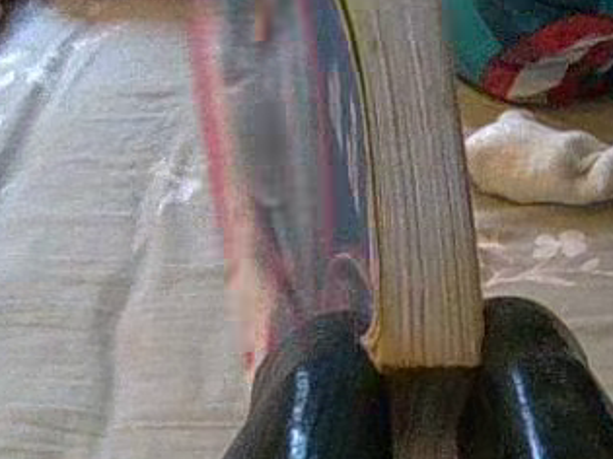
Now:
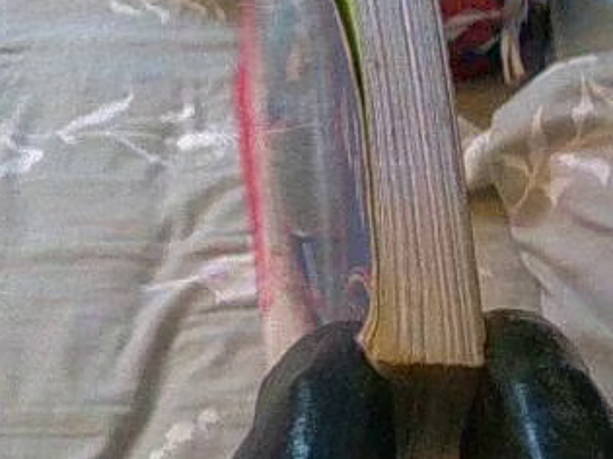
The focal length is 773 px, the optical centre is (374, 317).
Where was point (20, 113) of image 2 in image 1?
[177, 149]
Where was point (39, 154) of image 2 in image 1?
[197, 184]
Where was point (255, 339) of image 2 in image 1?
hidden
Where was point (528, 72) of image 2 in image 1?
out of view
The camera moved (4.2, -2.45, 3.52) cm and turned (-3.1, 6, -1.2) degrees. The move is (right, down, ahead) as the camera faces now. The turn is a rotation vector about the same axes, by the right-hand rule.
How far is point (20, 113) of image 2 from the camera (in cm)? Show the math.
Same point in image 1: (177, 149)
Lens distortion: small
Without the rotation = (177, 149) rotated by (3.1, -6, 1.2) degrees = (89, 93)
Parallax in x = 89 − 20 = 69 px
Pixels from centre = 89 − 374 = -285 px
Depth = (focal length × move right − pixels from centre × move ahead) ÷ parallax = (773 × 4.2 − (-285) × 3.52) ÷ 69 = (3246.6 − (-1003.2)) ÷ 69 = 4249.8 ÷ 69 = 61.6 cm
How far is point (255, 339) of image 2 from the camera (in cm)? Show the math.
Same point in image 1: hidden, so can't triangulate
Depth ≈ 46.4 cm
